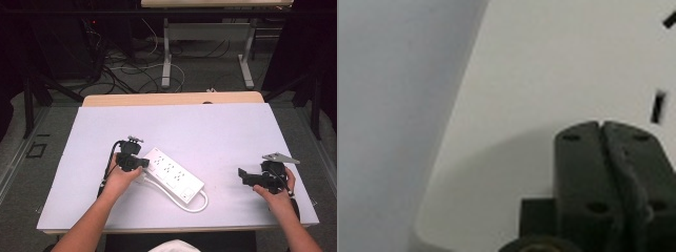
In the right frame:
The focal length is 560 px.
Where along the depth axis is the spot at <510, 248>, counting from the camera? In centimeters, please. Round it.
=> From where the picture was taken, the spot at <510, 248> is about 7 cm away.
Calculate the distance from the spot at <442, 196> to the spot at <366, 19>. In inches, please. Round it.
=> Straight-line distance, the spot at <442, 196> to the spot at <366, 19>: 2 in.
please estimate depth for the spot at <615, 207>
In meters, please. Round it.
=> Seen from the camera, the spot at <615, 207> lies at a depth of 0.08 m.
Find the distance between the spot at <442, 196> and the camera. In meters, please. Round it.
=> Relative to the camera, the spot at <442, 196> sits at a depth of 0.11 m.
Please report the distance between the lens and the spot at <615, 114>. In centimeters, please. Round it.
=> The spot at <615, 114> sits 12 cm from the camera.
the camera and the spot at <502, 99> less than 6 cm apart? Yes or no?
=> no
